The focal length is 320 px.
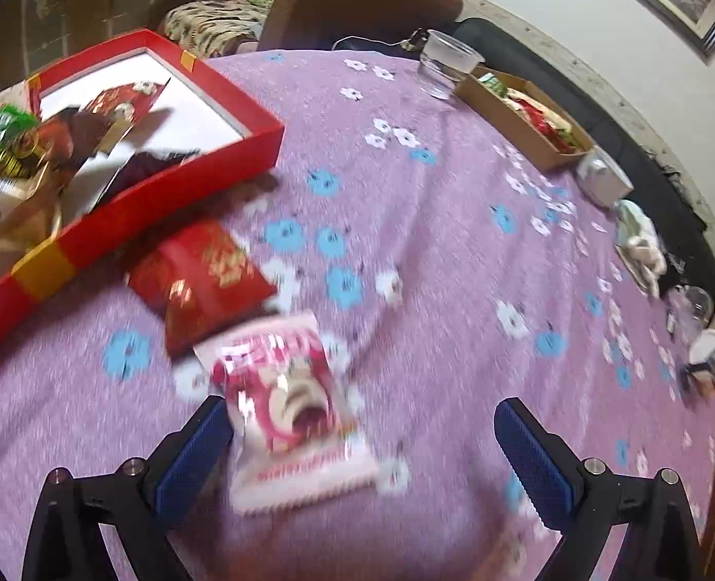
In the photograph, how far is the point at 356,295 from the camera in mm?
150

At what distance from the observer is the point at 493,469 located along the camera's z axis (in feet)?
0.418

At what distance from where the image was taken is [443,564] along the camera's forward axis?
0.098 m

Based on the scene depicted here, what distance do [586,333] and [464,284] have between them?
125 mm

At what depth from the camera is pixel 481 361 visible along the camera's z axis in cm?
15.7

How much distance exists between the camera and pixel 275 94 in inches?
8.51

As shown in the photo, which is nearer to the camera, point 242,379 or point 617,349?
point 242,379

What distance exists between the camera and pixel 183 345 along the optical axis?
0.351 ft

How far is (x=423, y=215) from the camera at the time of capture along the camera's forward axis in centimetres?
19.6

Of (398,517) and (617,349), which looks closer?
(398,517)

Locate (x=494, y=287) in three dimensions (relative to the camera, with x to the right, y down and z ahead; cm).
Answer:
(8.6, -0.2, 18.6)

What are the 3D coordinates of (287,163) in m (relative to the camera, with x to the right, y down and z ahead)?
(-0.043, -0.079, 0.182)

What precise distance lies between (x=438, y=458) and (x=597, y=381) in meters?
0.156

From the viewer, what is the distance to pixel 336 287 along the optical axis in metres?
0.150

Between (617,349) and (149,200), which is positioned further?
(617,349)

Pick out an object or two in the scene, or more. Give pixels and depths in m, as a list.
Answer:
- red packet (204,273): 0.113 m
- flowered cloth (456,241): 0.194 m
- tray (158,191): 0.112 m
- pink-and-white packet (292,407): 0.102 m

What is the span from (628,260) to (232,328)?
1.482 feet

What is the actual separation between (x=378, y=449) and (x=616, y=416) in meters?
0.207
